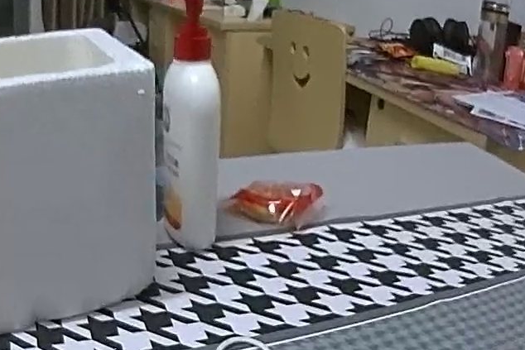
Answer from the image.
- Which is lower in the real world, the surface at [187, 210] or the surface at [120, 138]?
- The surface at [187, 210]
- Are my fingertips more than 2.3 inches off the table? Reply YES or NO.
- YES
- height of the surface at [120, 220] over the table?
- 2.7 inches
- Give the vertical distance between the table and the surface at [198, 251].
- 0.0 inches
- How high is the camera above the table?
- 8.6 inches
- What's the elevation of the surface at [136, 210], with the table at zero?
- 2.9 inches
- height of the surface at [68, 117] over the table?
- 5.5 inches
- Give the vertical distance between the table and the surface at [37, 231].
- 2.9 inches
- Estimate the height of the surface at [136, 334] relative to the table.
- 0.0 inches
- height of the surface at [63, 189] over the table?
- 3.8 inches
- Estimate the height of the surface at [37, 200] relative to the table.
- 3.6 inches
